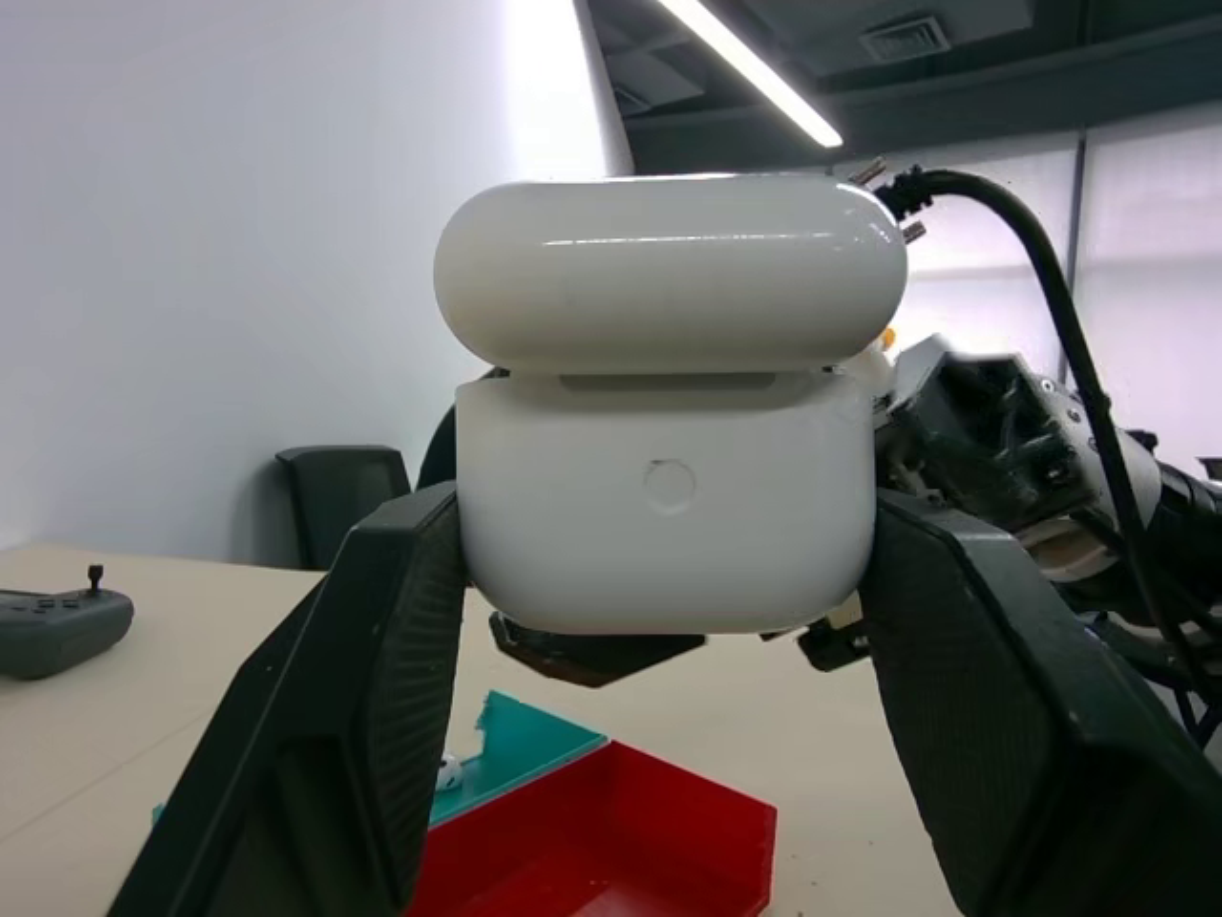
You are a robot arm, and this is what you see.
Question: Not the length, the width: how wide is the case? Measure in millimeters.
Answer: 50 millimeters

Question: Where along the depth axis is the case, counting from the camera? Measure in millimeters.
Answer: 86 millimeters

